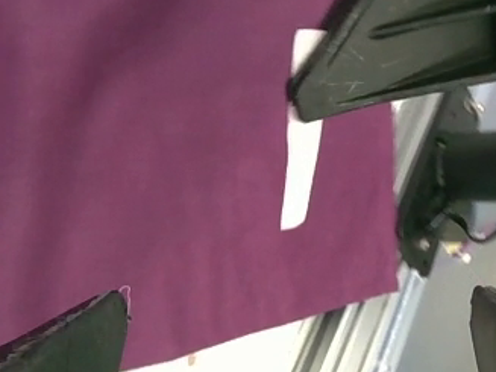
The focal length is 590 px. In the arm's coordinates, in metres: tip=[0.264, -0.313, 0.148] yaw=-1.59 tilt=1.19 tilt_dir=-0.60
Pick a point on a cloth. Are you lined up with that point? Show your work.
Cloth: at (73, 6)
Spot straight below the gripper: (24, 268)
Offset right in the picture ≈ 0.016 m
Offset up in the picture ≈ 0.106 m
Picture right, in the arm's axes = (cos(yaw), sin(yaw)) = (cos(-1.59), sin(-1.59)) = (-0.019, -1.000)
Picture up, in the arm's axes = (-sin(yaw), cos(yaw)) = (1.000, -0.019)
Move = offset right · picture right + offset up · picture up = 0.016 · (-0.019, -1.000) + 0.106 · (1.000, -0.019) = (0.106, -0.018) m
Target = tip + move = (0.264, -0.313) + (0.106, -0.018) = (0.370, -0.331) m
Length of the move = √(0.106² + (-0.018)²) = 0.108 m
Lined up (within 0.02 m)? 0.108 ≥ 0.02, so no
